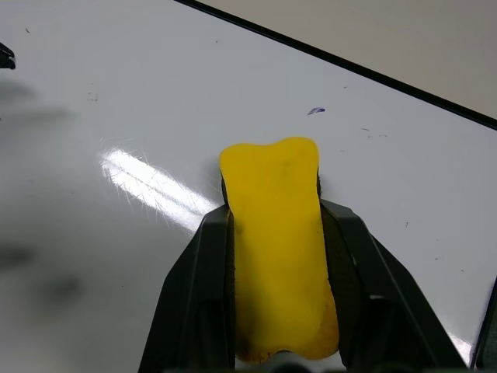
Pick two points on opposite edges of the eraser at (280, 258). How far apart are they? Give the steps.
Actual size ≈ 6.4 cm
Edge pixels: (269, 145), (289, 350)
Size in the image = √((289 - 269)² + (350 - 145)²) = 206 px
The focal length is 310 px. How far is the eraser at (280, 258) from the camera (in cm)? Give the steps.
Depth = focal length · actual size / size in the image = 310 · 6.4 / 206 = 9.6 cm
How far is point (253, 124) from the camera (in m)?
0.133
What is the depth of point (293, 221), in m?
0.091
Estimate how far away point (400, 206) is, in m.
0.121
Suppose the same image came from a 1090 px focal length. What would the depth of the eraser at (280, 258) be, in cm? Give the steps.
Depth = focal length · actual size / size in the image = 1090 · 6.4 / 206 = 33.9 cm
